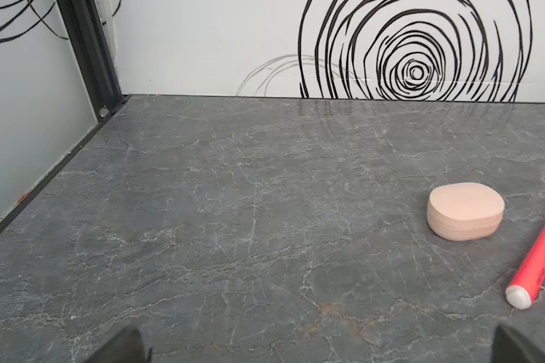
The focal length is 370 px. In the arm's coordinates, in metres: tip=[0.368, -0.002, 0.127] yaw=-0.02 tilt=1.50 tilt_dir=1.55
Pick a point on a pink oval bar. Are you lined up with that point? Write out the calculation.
Pink oval bar: at (464, 210)
Spot straight below the gripper: below the image
Error right in the image ≈ 0.112 m
Error up in the image ≈ 0.157 m
Image right, in the arm's axes = (cos(yaw), sin(yaw)) = (cos(-0.02), sin(-0.02)) = (1.000, -0.020)
Image up, in the arm's axes = (-sin(yaw), cos(yaw)) = (0.020, 1.000)
Move = error right · image right + error up · image up = 0.112 · (1.000, -0.020) + 0.157 · (0.020, 1.000) = (0.115, 0.155) m
Goal = tip + move = (0.368, -0.002) + (0.115, 0.155) = (0.483, 0.153) m
Distance to move = √(0.115² + 0.155²) = 0.193 m
Lined up (within 0.02 m)? 0.193 ≥ 0.02, so no
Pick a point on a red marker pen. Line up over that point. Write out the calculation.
Red marker pen: at (522, 292)
Spot straight below the gripper: below the image
Error right in the image ≈ 0.133 m
Error up in the image ≈ 0.099 m
Image right, in the arm's axes = (cos(yaw), sin(yaw)) = (cos(-0.02), sin(-0.02)) = (1.000, -0.020)
Image up, in the arm's axes = (-sin(yaw), cos(yaw)) = (0.020, 1.000)
Move = error right · image right + error up · image up = 0.133 · (1.000, -0.020) + 0.099 · (0.020, 1.000) = (0.135, 0.096) m
Goal = tip + move = (0.368, -0.002) + (0.135, 0.096) = (0.503, 0.094) m
Distance to move = √(0.135² + 0.096²) = 0.166 m
Already lined up (within 0.02 m)? 0.166 ≥ 0.02, so no
